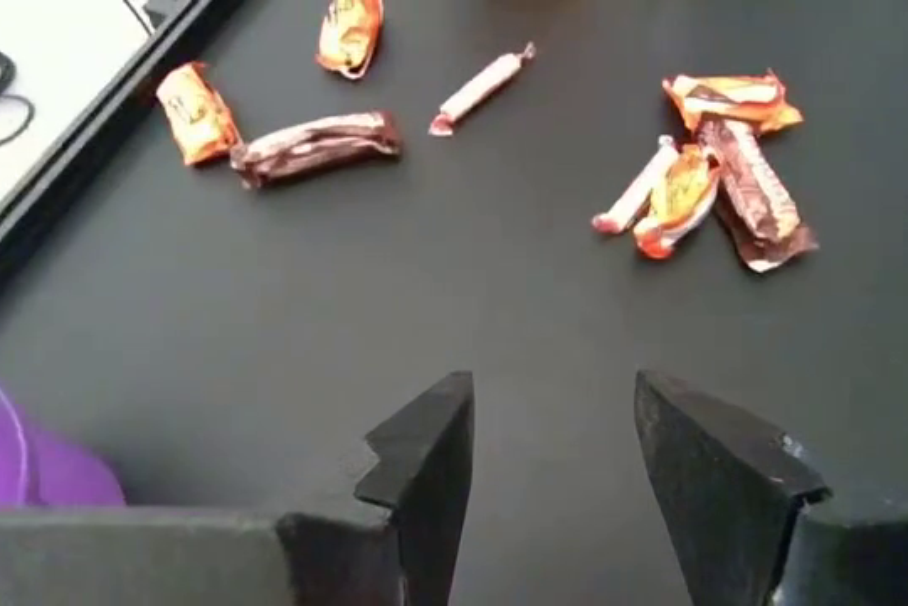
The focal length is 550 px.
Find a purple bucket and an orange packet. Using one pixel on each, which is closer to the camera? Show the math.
Purple bucket: pixel (26, 470), depth ≈ 17.8 cm
Orange packet: pixel (205, 135), depth ≈ 32.9 cm
Compare the depths: 17.8 < 32.9
Closer to the camera: purple bucket
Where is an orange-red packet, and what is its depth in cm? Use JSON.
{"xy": [744, 98], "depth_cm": 32.2}
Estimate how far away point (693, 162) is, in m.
0.302
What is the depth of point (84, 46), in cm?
168.3
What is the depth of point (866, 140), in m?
0.332
